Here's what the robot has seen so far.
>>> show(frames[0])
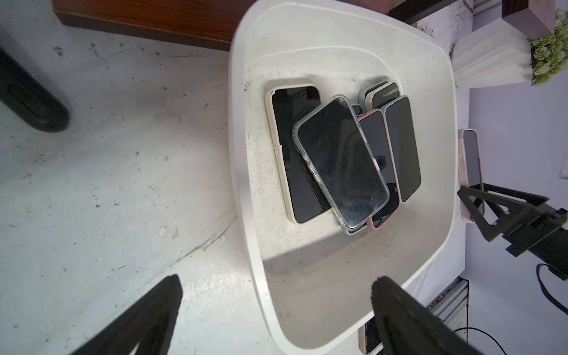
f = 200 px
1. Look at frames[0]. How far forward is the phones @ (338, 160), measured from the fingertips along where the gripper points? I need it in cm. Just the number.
16.2
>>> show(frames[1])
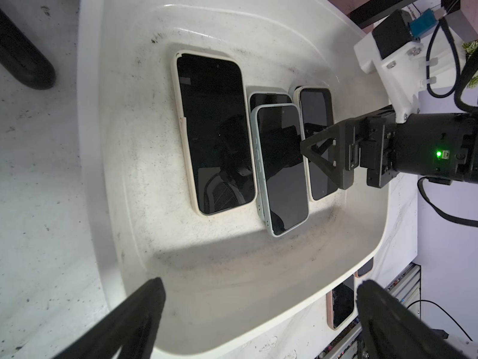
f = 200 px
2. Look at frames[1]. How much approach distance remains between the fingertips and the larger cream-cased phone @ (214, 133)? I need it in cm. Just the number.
14.4
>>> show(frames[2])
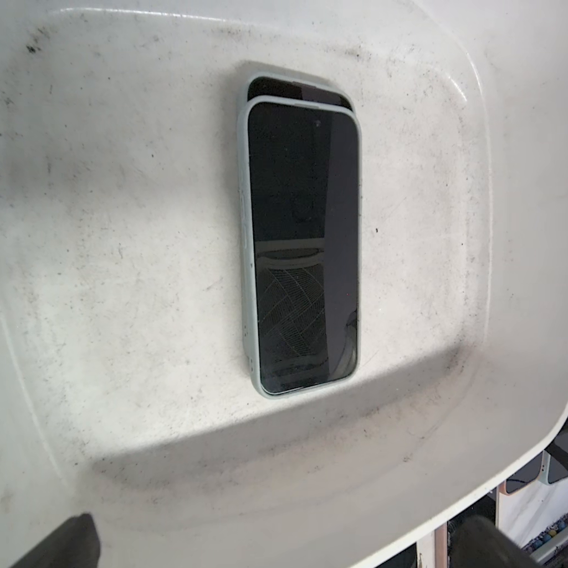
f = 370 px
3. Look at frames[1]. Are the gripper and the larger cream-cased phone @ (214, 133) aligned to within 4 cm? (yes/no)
No.
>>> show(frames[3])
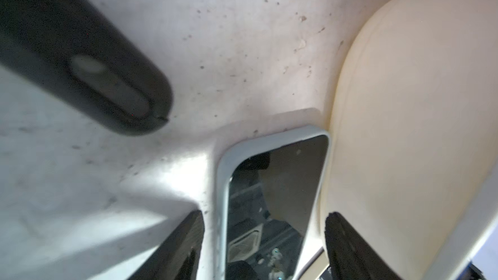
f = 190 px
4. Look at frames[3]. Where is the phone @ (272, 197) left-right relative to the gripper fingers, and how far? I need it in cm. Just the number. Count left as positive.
-0.3
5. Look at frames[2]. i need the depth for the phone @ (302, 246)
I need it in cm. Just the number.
21.7
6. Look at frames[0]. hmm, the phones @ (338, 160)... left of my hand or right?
right
